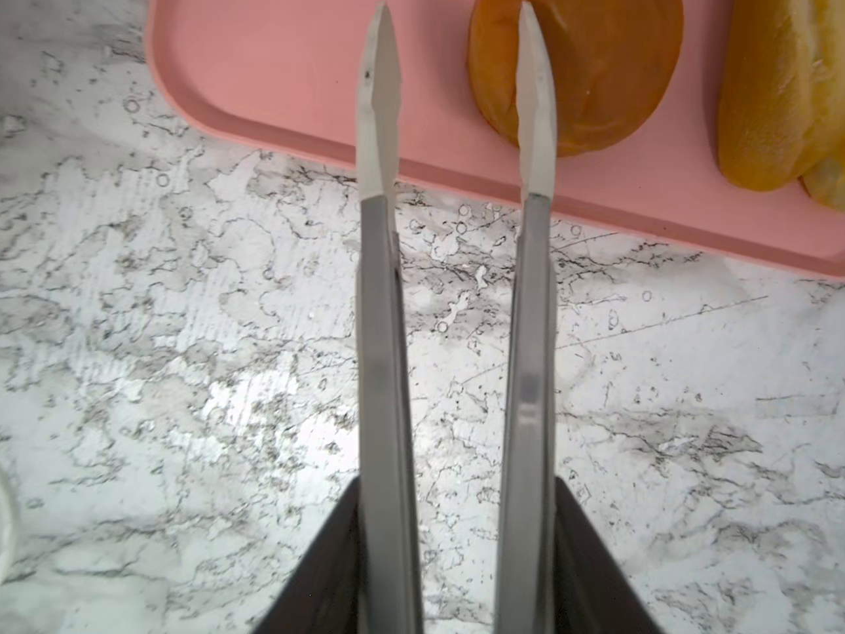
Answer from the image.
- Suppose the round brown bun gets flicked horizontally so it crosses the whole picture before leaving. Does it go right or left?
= left
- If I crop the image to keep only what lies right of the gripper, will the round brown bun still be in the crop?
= yes
